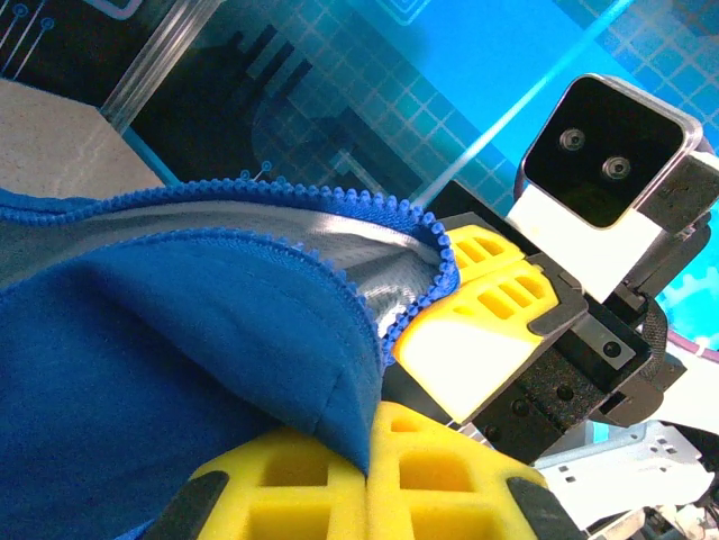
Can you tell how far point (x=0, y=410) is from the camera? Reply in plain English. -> Point (x=0, y=410) has a depth from the camera of 8.1 cm.
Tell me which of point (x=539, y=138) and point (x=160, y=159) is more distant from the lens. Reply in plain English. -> Of point (x=539, y=138) and point (x=160, y=159), the more remote from the camera is point (x=160, y=159).
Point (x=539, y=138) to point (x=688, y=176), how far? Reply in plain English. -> From point (x=539, y=138) to point (x=688, y=176) it is 4.9 cm.
